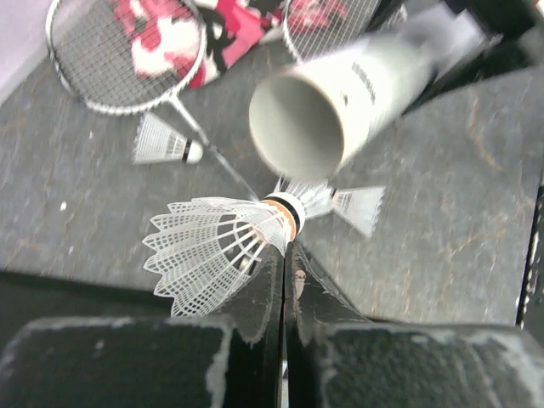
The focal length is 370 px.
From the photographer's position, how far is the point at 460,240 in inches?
18.14

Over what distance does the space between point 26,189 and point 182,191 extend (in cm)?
18.1

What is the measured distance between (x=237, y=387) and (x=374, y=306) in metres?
0.413

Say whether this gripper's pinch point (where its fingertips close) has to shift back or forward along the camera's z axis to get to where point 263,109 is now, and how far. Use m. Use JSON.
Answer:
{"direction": "forward", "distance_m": 0.069}

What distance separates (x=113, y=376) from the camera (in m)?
0.031

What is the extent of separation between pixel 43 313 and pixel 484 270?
50.4cm

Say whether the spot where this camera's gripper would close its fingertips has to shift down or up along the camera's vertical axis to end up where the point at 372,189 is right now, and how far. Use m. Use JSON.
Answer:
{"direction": "up", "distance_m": 0.037}

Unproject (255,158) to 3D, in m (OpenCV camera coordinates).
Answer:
(-0.021, -0.059, 0.483)

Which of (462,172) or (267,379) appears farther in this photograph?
(462,172)

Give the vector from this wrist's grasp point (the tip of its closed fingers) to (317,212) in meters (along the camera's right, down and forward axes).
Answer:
(0.048, -0.009, 0.278)

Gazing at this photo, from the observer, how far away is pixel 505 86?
0.559m

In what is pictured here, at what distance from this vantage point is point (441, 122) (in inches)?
20.66

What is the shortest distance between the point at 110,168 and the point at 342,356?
18.96 inches

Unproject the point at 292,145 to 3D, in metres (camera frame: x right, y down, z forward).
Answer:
(0.013, -0.035, 0.223)

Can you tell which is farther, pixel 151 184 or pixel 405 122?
pixel 405 122

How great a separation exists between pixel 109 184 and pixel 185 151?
4.01 inches

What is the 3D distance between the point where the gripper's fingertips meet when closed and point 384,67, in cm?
14.7

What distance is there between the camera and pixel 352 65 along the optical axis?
208 millimetres

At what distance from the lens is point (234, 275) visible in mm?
168

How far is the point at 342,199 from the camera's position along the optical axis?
1.433ft

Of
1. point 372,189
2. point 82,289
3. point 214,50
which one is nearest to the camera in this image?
point 82,289

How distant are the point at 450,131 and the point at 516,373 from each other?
22.03 inches

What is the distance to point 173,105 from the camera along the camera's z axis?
0.502m

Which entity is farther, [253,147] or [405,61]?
[253,147]

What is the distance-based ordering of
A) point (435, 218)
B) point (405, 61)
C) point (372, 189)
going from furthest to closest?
point (435, 218) > point (372, 189) > point (405, 61)

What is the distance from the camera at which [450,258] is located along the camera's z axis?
1.480 feet

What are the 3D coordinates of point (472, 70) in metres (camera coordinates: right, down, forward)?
(0.140, -0.094, 0.249)
